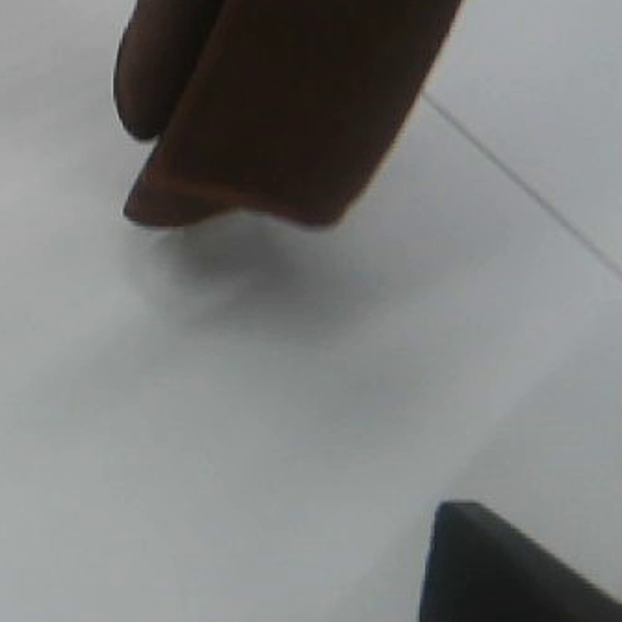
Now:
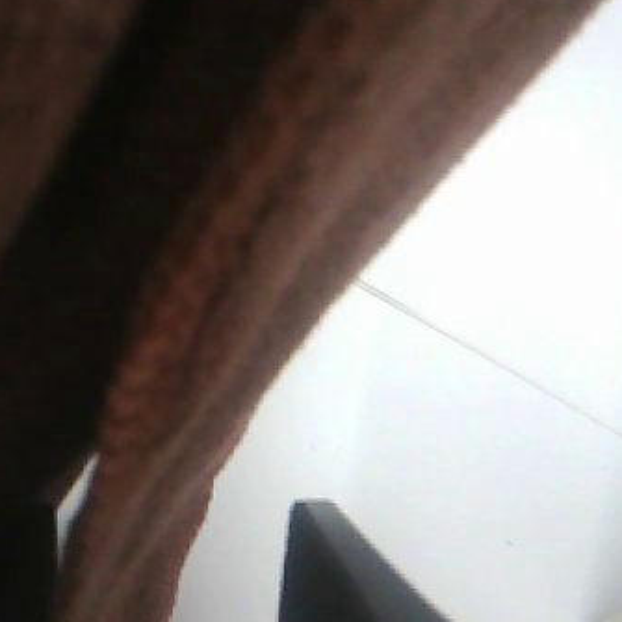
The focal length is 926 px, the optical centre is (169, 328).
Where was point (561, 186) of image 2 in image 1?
out of view
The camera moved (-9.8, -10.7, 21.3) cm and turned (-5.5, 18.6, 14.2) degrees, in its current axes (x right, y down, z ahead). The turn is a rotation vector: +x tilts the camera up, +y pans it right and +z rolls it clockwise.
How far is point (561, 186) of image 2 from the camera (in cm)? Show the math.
Same point in image 1: out of view, so can't triangulate
Depth ≈ 39.1 cm
